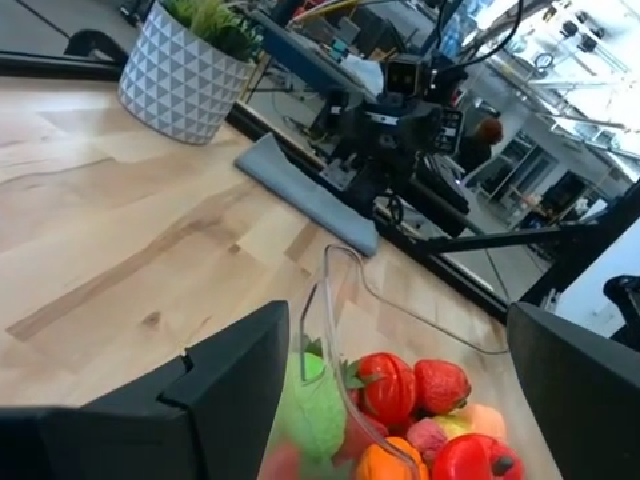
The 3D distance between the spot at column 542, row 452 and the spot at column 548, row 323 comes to 14.2 inches.
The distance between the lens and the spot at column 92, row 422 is 1.6 inches.
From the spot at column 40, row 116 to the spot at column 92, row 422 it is 15.1 inches.
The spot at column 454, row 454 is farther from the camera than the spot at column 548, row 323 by 6.7 inches.
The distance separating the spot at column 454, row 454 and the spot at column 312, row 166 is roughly 17.8 inches.
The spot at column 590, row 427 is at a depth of 2.8 inches.
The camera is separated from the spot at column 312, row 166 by 24.7 inches.
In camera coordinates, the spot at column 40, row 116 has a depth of 13.9 inches.
